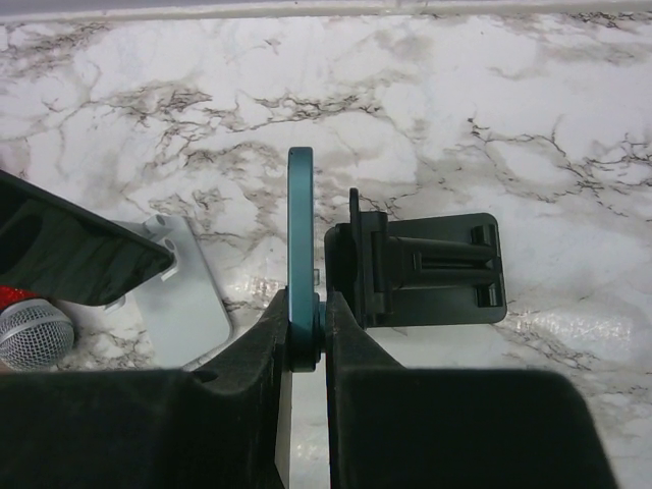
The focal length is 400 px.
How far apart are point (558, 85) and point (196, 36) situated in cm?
28.9

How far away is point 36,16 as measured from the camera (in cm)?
39.7

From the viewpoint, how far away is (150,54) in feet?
1.160

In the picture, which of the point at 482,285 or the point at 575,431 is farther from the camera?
the point at 482,285

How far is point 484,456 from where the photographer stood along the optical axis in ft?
0.097

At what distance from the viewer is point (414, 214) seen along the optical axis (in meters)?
0.275

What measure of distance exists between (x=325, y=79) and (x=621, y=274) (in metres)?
0.240

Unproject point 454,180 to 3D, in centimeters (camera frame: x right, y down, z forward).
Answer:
(8.6, -4.5, 27.1)

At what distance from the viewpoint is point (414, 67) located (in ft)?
0.947

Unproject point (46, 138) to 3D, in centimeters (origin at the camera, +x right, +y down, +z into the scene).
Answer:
(-26.7, -10.3, 37.3)

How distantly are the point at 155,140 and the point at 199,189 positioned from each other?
0.065 metres

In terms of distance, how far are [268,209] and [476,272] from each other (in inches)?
6.21

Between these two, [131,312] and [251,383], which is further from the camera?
[131,312]

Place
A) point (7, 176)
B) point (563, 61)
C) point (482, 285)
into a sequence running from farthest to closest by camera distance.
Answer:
point (563, 61) → point (482, 285) → point (7, 176)

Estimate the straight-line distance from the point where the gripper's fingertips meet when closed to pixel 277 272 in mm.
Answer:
150

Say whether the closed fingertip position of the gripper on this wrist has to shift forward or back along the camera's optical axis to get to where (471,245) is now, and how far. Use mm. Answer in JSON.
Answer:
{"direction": "forward", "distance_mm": 77}

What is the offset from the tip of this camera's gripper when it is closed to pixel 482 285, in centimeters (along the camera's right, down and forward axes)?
(9.8, 0.4, 8.9)

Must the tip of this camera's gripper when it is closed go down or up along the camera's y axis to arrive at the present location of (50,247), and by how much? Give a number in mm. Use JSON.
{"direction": "up", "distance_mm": 19}

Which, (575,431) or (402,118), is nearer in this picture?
(575,431)

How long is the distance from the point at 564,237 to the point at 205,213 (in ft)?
0.843

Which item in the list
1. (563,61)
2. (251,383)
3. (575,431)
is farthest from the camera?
(563,61)

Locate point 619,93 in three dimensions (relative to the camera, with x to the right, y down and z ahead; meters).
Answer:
(0.185, -0.098, 0.251)

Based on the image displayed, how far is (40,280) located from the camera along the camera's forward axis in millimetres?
235

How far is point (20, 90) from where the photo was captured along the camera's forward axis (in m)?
0.390

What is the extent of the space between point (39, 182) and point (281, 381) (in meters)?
0.383

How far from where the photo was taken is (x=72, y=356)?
1.097ft

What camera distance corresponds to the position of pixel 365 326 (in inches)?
7.10
